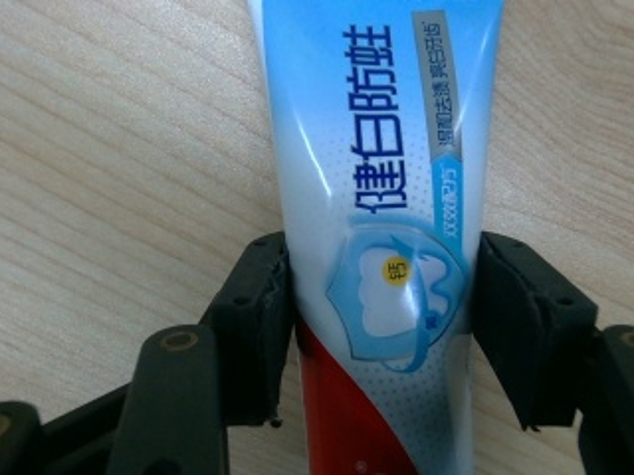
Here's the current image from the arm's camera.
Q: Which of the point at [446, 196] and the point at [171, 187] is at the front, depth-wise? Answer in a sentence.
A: In the depth comparison of the point at [446, 196] and the point at [171, 187], the closer one is the point at [446, 196].
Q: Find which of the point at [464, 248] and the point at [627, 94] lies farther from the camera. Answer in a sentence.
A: From the camera's viewpoint, the farther of the point at [464, 248] and the point at [627, 94] is the point at [627, 94].
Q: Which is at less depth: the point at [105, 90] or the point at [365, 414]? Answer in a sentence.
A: Between the point at [365, 414] and the point at [105, 90], the nearer to the camera turns out to be the point at [365, 414].
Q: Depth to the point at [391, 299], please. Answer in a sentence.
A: The camera is separated from the point at [391, 299] by 7.2 cm.
